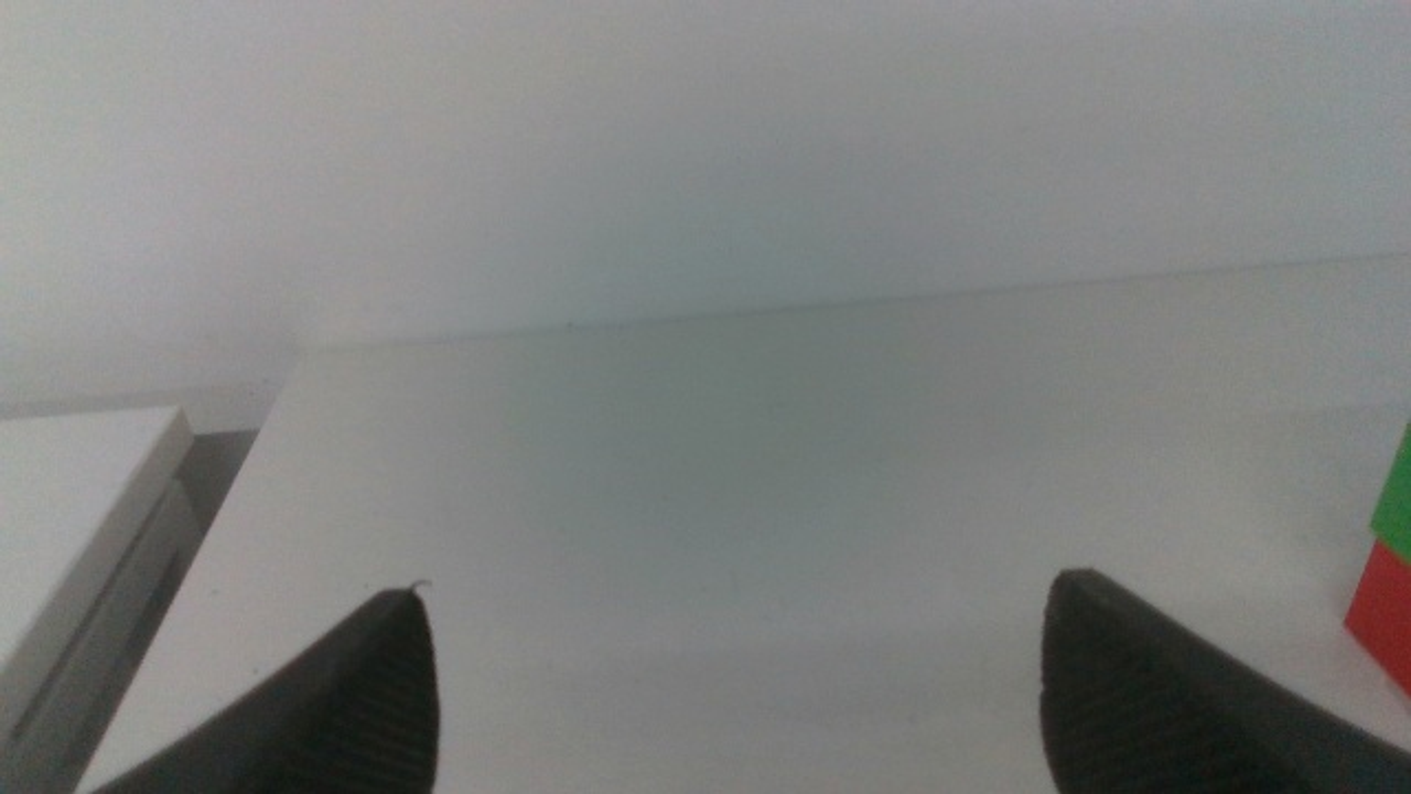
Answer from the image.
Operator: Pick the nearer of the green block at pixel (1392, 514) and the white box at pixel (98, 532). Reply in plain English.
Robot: The green block is in front.
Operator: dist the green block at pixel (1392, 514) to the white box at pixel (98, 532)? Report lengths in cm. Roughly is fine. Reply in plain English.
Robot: 55 centimeters
